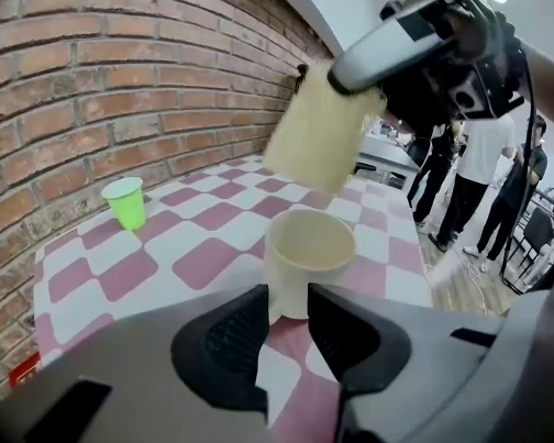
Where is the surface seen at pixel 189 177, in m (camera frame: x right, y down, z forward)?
(-0.261, -0.126, 0.457)

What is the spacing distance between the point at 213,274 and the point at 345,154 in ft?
0.688

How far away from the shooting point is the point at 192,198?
0.366 meters

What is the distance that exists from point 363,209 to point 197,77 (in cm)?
57.4

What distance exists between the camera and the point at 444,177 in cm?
125.8

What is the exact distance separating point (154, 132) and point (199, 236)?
30.3 centimetres

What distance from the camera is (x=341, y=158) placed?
9.4cm

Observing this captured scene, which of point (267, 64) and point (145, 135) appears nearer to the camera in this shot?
point (145, 135)

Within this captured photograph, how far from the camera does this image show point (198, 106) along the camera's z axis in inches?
15.49

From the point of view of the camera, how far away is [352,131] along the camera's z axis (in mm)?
90

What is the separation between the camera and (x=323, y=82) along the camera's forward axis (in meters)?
0.088

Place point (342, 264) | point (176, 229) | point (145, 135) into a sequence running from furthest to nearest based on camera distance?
point (145, 135) → point (176, 229) → point (342, 264)

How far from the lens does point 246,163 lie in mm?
594

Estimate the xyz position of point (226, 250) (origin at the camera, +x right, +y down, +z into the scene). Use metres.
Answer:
(-0.076, 0.044, 0.252)

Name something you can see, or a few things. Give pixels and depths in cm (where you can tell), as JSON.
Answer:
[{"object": "cream cup", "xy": [312, 254]}, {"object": "sponge", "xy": [317, 140], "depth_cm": 9.6}]

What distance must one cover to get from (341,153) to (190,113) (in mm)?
482

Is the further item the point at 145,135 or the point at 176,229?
the point at 145,135

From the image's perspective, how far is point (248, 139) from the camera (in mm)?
630
